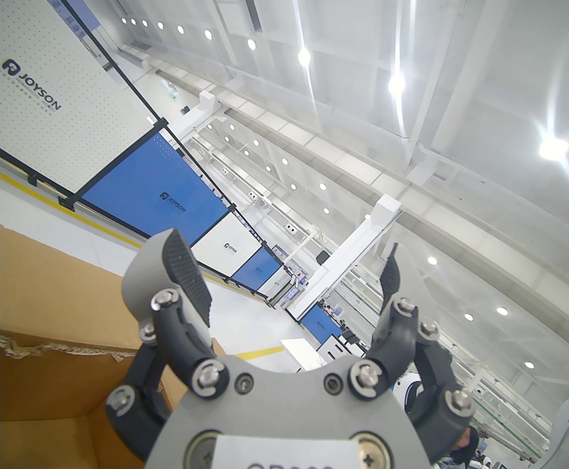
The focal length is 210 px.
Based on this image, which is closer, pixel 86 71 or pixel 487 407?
pixel 86 71

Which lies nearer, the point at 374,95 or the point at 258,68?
the point at 374,95

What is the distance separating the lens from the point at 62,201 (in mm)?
1710

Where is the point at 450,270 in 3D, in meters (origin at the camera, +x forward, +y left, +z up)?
(8.219, -6.309, -1.446)

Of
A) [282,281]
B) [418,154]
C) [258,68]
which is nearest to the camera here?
[282,281]

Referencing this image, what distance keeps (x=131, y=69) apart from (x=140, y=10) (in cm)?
371.9

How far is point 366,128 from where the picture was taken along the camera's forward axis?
8.33 metres

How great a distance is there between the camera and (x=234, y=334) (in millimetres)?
2735

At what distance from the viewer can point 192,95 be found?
12249 mm

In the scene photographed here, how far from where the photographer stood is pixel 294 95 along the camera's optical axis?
935.5 cm

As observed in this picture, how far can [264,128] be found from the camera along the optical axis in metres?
11.29

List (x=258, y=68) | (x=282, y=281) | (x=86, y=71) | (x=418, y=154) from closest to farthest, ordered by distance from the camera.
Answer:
(x=86, y=71), (x=282, y=281), (x=418, y=154), (x=258, y=68)

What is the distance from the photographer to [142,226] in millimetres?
2382

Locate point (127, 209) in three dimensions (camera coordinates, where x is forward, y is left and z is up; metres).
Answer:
(2.168, 1.713, 0.259)

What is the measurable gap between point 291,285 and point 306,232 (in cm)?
466.7

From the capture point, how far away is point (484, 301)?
778.7 centimetres

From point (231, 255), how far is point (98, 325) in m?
3.68

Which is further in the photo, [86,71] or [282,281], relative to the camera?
[282,281]

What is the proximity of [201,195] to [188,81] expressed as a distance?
13.32 m

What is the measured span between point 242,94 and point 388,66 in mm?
7485

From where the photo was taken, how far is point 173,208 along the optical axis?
2.54 metres

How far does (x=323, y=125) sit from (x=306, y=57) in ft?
8.69

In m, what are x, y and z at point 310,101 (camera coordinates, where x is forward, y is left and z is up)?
(9.037, -0.853, 5.766)
